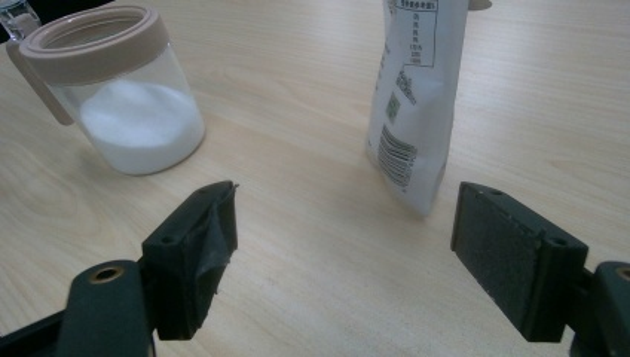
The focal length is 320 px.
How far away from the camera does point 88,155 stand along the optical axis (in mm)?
261

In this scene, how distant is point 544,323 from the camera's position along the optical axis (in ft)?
0.221

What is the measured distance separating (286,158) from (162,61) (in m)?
0.101

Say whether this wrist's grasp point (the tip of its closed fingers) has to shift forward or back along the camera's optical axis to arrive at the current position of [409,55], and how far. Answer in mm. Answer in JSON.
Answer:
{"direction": "forward", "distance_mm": 19}

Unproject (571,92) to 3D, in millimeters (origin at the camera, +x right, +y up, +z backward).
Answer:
(208, 69, -259)

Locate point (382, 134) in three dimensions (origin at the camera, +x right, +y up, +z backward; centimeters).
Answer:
(3.7, 2.4, -17.6)

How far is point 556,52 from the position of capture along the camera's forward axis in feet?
0.996

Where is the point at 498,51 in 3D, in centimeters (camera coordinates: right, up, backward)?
(18.1, 12.5, -31.6)

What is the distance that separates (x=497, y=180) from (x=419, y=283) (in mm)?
90

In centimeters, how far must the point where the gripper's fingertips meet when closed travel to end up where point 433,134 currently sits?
6.5

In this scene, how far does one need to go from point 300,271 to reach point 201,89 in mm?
224

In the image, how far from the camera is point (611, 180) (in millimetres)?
193

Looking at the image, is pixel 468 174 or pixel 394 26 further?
pixel 468 174

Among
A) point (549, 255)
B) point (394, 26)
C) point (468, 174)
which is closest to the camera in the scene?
point (549, 255)

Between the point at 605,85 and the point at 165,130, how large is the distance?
13.58 inches

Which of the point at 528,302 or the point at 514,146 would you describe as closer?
the point at 528,302

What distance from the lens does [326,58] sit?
1.099ft

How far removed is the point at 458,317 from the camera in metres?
0.146

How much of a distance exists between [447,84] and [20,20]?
251 mm

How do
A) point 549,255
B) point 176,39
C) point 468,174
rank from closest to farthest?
point 549,255
point 468,174
point 176,39

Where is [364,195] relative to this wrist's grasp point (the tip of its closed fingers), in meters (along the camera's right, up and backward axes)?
(0.023, -0.004, -0.090)

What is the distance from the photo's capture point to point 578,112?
0.241 meters

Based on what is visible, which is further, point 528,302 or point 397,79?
point 397,79

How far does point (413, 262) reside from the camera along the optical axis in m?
0.168

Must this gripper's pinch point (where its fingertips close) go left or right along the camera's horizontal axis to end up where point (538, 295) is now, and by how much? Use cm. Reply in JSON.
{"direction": "right", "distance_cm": 3.7}

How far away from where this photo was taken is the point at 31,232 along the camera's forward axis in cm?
20.8

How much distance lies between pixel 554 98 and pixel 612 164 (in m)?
0.076
